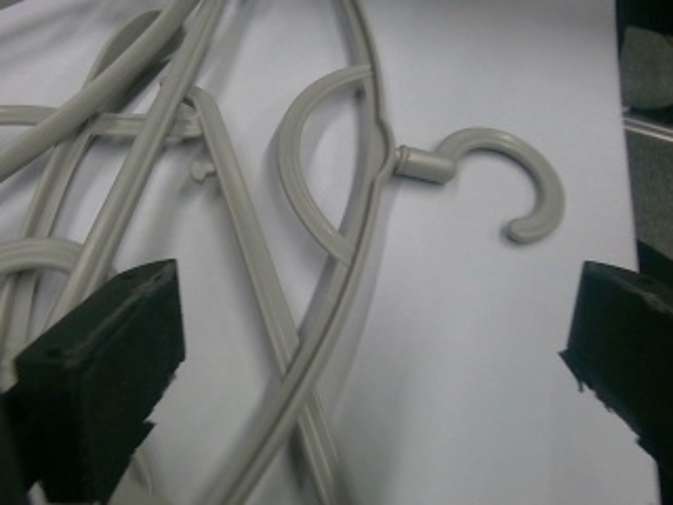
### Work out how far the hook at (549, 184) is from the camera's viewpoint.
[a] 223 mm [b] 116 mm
[a] 223 mm

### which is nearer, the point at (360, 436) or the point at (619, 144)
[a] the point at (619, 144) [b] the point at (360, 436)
[b] the point at (360, 436)

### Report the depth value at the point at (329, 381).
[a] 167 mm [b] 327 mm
[a] 167 mm

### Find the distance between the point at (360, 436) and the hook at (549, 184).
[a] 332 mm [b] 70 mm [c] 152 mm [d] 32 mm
[c] 152 mm

